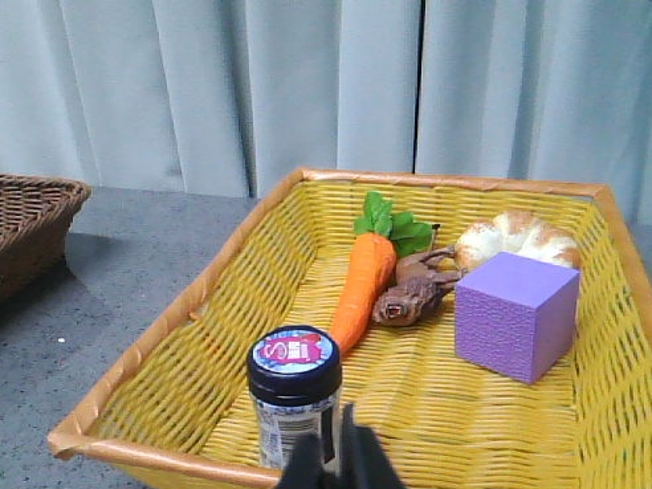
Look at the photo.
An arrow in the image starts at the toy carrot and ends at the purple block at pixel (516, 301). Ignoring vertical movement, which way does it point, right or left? right
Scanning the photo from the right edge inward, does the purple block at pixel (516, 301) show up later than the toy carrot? no
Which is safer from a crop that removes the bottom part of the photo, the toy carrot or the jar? the toy carrot
